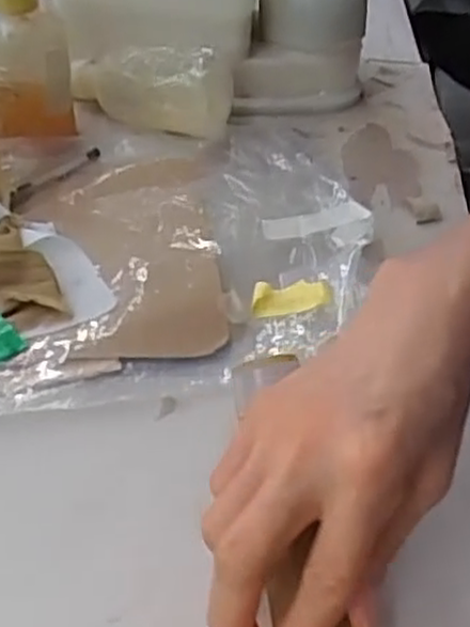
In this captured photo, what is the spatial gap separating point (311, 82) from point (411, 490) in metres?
0.447

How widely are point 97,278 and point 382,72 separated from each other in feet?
1.321

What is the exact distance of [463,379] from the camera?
11.82 inches

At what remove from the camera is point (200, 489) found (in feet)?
1.197

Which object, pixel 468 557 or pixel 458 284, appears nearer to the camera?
pixel 458 284

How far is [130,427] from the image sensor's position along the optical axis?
0.394m

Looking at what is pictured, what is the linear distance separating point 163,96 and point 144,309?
231mm

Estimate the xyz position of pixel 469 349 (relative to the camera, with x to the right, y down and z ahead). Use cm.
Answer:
(9.0, 1.4, 30.5)

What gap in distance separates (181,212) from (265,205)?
56 millimetres

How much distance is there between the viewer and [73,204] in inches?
20.75

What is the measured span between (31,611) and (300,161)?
349mm

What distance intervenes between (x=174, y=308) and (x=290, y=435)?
0.558 feet

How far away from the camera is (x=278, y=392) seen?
1.026 feet

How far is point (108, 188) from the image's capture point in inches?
21.21

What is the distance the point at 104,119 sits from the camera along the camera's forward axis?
62.6 cm

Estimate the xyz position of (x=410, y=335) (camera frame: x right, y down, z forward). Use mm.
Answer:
(66, 8, 300)

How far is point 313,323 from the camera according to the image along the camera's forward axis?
0.441m

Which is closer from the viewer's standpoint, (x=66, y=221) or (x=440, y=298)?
(x=440, y=298)

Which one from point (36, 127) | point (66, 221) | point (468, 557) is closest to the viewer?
point (468, 557)

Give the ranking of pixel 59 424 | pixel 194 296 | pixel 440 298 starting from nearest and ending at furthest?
pixel 440 298 → pixel 59 424 → pixel 194 296

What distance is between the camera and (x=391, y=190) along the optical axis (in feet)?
1.835

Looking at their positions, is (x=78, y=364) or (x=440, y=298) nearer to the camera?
(x=440, y=298)

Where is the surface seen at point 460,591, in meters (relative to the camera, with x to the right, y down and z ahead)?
(0.095, 0.116, 0.339)
